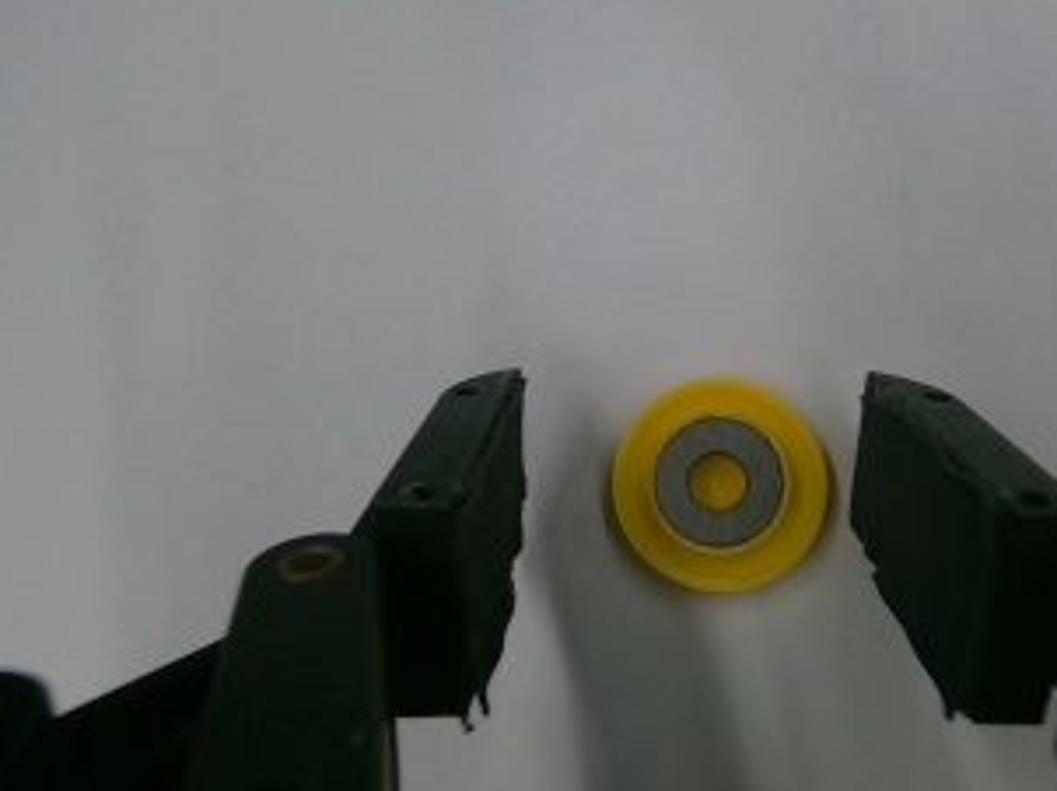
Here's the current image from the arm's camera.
What does the yellow disc at <705, 568> measure across?
(1) 3.0 centimetres (2) 6.5 centimetres (3) 1.4 centimetres

1

